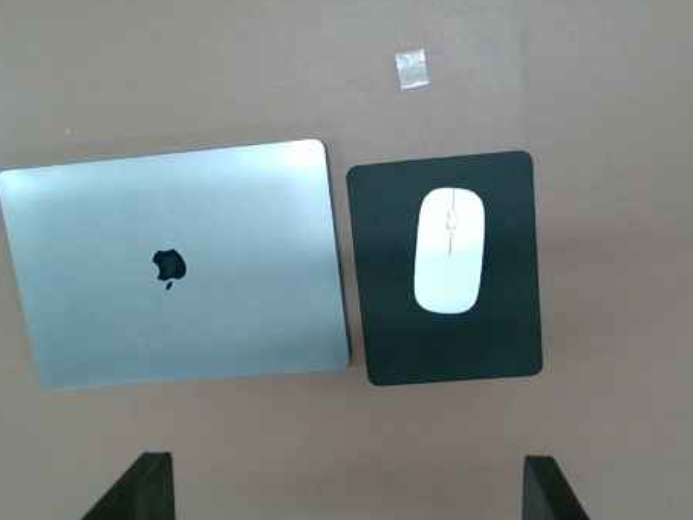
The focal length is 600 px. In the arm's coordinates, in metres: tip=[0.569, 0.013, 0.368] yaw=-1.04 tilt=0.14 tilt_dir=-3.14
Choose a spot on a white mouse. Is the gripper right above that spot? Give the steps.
White mouse: at (448, 260)
Going straight down, the gripper lands at: (405, 227)
Error right in the image ≈ 0.038 m
Error up in the image ≈ -0.028 m
Image right, in the arm's axes = (cos(yaw), sin(yaw)) = (cos(-1.04), sin(-1.04)) = (0.506, -0.862)
Image up, in the arm's axes = (-sin(yaw), cos(yaw)) = (0.862, 0.506)
Move = error right · image right + error up · image up = 0.038 · (0.506, -0.862) + (-0.028) · (0.862, 0.506) = (-0.005, -0.047) m
Target = tip + move = (0.569, 0.013) + (-0.005, -0.047) = (0.564, -0.034) m
Length of the move = √((-0.005)² + (-0.047)²) = 0.047 m
Lined up (within 0.02 m)? 0.047 ≥ 0.02, so no
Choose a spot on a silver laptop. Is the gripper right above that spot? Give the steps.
Silver laptop: at (187, 265)
Going straight down, the gripper lands at: (405, 227)
Error right in the image ≈ -0.200 m
Error up in the image ≈ -0.033 m
Image right, in the arm's axes = (cos(yaw), sin(yaw)) = (cos(-1.04), sin(-1.04)) = (0.506, -0.862)
Image up, in the arm's axes = (-sin(yaw), cos(yaw)) = (0.862, 0.506)
Move = error right · image right + error up · image up = -0.200 · (0.506, -0.862) + (-0.033) · (0.862, 0.506) = (-0.130, 0.156) m
Target = tip + move = (0.569, 0.013) + (-0.130, 0.156) = (0.439, 0.169) m
Length of the move = √((-0.130)² + 0.156²) = 0.203 m
Lined up (within 0.02 m)? 0.203 ≥ 0.02, so no
